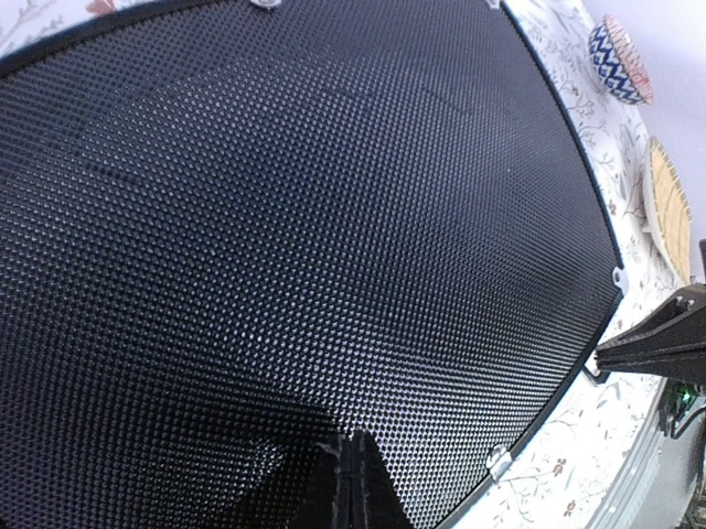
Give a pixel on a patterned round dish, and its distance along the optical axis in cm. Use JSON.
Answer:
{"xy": [618, 61], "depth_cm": 28.2}

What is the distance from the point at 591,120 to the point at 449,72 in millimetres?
294

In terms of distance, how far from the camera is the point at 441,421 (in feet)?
0.367

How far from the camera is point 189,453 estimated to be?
80 millimetres

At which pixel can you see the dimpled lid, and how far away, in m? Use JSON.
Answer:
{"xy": [309, 220], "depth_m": 0.102}

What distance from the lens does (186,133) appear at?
0.090m

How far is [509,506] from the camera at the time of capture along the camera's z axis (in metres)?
0.208

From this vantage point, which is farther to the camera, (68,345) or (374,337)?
(374,337)

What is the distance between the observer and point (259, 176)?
98mm

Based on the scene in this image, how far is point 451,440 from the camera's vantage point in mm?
113

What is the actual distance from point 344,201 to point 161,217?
51 millimetres

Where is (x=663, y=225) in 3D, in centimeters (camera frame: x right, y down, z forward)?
(42.3, -4.6, 38.4)

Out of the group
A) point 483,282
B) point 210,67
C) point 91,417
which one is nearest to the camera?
point 91,417

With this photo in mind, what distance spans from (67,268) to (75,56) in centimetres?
6.0

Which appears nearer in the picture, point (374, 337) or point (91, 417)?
point (91, 417)

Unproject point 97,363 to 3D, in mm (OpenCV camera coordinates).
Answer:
(-60, 25, 74)

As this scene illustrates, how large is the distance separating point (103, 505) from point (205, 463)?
0.032 m

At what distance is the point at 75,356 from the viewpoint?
71 mm

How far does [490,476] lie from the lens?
120 mm
